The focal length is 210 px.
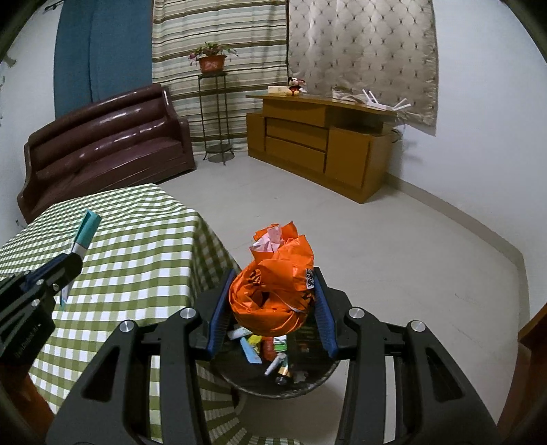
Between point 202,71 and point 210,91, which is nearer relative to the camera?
point 202,71

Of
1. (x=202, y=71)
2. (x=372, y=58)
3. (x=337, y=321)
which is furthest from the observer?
(x=202, y=71)

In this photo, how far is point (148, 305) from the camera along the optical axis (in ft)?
0.61

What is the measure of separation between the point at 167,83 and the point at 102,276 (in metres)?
2.44

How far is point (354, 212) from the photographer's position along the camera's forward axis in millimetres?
1320

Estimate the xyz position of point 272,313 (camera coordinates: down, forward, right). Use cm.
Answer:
(3.8, 8.4, 0.0)

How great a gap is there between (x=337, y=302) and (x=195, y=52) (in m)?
2.14

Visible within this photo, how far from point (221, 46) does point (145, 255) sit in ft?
6.59

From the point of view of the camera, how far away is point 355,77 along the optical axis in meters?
1.36

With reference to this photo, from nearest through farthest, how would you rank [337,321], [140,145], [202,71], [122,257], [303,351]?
[337,321] → [122,257] → [303,351] → [202,71] → [140,145]

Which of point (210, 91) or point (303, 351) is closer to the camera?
point (303, 351)

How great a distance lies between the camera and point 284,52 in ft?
5.72

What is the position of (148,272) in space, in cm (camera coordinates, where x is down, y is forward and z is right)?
(6.1, 22.2, -15.3)

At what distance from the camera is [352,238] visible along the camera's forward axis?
112.9 cm

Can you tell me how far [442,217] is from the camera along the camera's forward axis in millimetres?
1288

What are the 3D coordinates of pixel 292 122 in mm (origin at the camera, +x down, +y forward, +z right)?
(-780, 1518, 149)

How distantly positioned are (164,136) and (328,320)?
2.32 metres

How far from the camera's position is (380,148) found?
4.127 feet

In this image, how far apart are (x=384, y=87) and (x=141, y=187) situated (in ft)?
5.66

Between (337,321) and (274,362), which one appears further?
(274,362)

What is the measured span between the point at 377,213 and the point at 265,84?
5.704 ft

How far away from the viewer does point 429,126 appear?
1.15 meters

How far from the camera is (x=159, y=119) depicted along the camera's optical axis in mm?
1853
